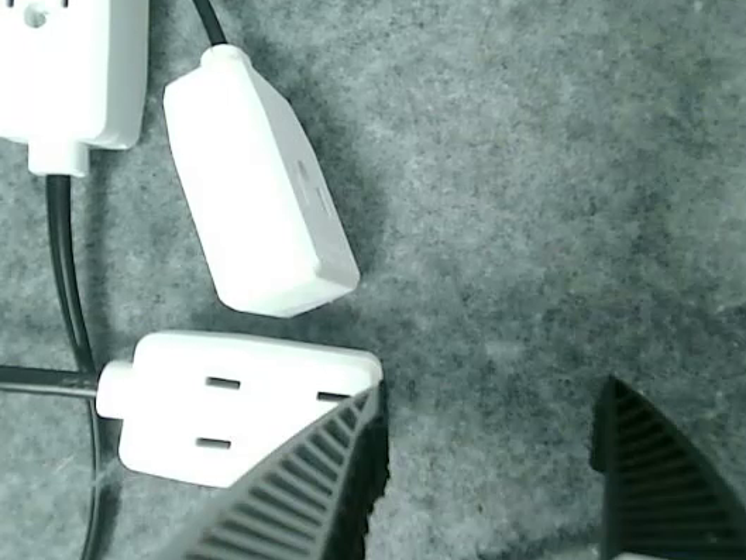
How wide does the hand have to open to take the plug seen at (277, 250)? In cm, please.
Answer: 3.0 centimeters.
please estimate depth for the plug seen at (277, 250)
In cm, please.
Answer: 11.9 centimeters.
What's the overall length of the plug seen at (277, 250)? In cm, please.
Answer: 5.5 centimeters.
